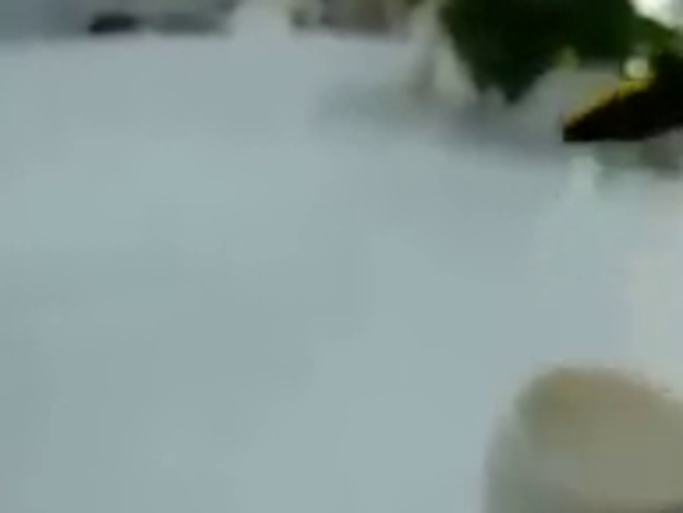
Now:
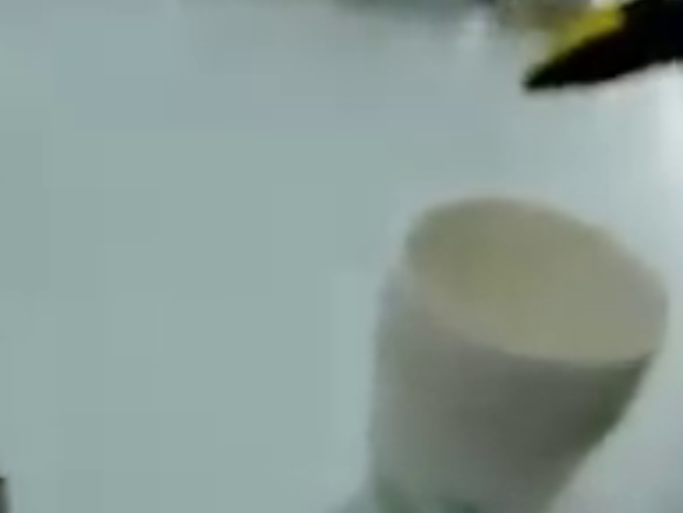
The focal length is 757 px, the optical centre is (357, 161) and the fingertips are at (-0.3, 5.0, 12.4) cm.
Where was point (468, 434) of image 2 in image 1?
out of view
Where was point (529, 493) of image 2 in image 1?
out of view
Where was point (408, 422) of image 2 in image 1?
out of view
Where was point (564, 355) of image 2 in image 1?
[629, 497]
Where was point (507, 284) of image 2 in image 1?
[591, 440]
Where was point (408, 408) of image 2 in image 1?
out of view
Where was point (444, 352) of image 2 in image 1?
[537, 492]
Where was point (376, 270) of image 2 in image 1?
[486, 418]
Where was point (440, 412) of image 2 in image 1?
out of view
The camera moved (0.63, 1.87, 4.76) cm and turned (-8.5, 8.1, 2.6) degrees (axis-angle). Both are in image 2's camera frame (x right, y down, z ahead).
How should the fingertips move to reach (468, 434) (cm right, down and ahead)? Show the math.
Match in image 1: out of view, so can't triangulate
Depth: about 17.5 cm
Right of the camera: about 2.7 cm
Down from the camera: about 6.7 cm
Offset = (right, down, depth) - fingertips = (2.7, 6.7, 17.5) - (-0.3, 5.0, 12.4) = (3.0, 1.7, 5.1) cm
Is that point where the fingertips would close? no
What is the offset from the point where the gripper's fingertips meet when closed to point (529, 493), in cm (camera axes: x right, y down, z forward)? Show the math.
Match in image 1: out of view, so can't triangulate
Depth: about 18.6 cm
Right of the camera: about 4.6 cm
Down from the camera: about 8.9 cm
Offset = (right, down, depth) - fingertips = (4.6, 8.9, 18.6) - (-0.3, 5.0, 12.4) = (4.9, 3.9, 6.2) cm
Is that point where the fingertips would close? no
